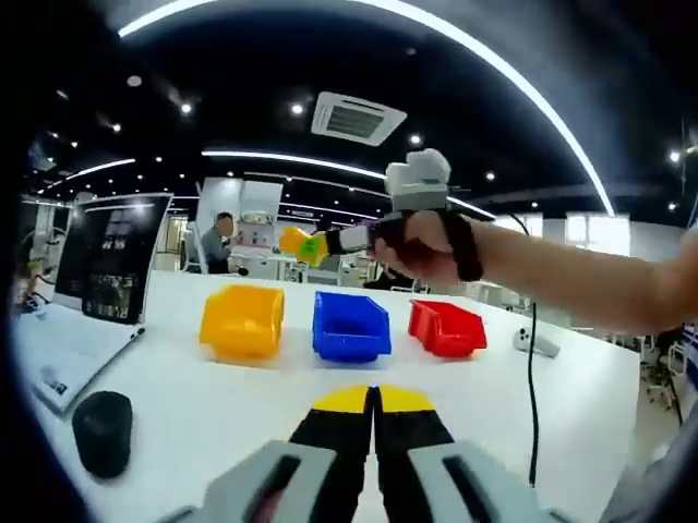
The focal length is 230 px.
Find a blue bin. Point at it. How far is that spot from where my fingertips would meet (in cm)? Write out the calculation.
Where the fingertips would meet: at (360, 370), depth ≈ 12.4 cm
Blue bin: at (350, 324), depth ≈ 46.2 cm
Forward = object depth − fingertip depth = 46.2 − 12.4 = 33.8 cm
Right of the fingertips ≈ -2.7 cm
Down from the fingertips ≈ 3.6 cm
Straight-line distance = √(forward² + right² + down²) = √(33.8² + (-2.7)² + 3.6²) = 34.1 cm
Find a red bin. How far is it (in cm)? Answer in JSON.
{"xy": [434, 326], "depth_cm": 40.4}
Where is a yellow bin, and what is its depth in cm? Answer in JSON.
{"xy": [231, 335], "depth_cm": 26.5}
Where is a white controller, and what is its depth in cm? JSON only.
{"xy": [543, 345], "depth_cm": 41.4}
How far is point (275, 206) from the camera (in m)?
3.698
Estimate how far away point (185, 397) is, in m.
0.162
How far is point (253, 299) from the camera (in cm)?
40.2
